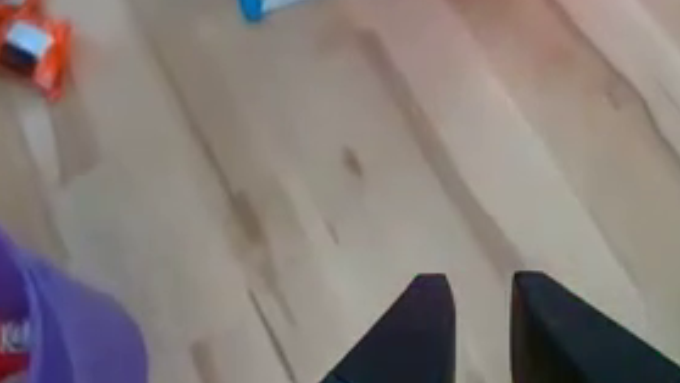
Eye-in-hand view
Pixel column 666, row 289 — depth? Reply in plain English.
The scene depth at pixel column 666, row 289 is 37.1 cm.

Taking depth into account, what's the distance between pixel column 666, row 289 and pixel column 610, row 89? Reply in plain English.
The distance from pixel column 666, row 289 to pixel column 610, row 89 is 10.9 cm.

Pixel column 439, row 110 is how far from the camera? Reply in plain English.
The camera is separated from pixel column 439, row 110 by 43.3 cm.

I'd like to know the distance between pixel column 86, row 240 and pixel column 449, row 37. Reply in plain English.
distance from pixel column 86, row 240 to pixel column 449, row 37 is roughly 23.9 cm

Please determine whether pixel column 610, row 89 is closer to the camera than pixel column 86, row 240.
Yes.

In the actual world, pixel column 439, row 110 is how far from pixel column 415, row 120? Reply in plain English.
distance from pixel column 439, row 110 to pixel column 415, row 120 is roughly 1.4 cm

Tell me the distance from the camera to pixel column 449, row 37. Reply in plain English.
The estimated depth of pixel column 449, row 37 from the camera is 44.4 cm.

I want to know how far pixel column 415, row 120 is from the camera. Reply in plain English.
Measured from the camera, pixel column 415, row 120 is 43.6 cm away.

